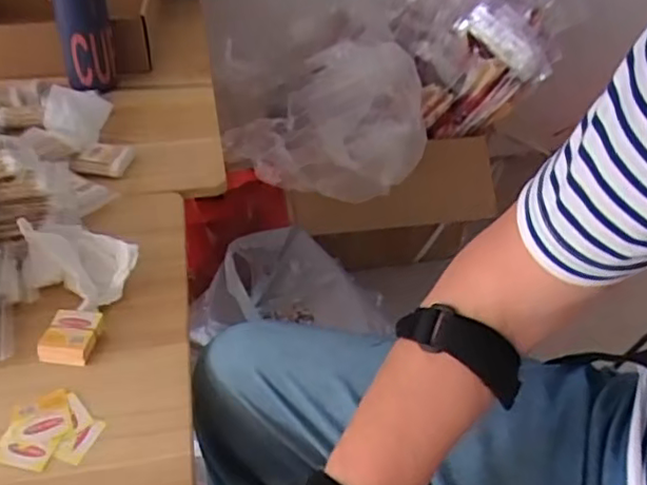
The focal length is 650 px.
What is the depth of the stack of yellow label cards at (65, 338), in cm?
56.0
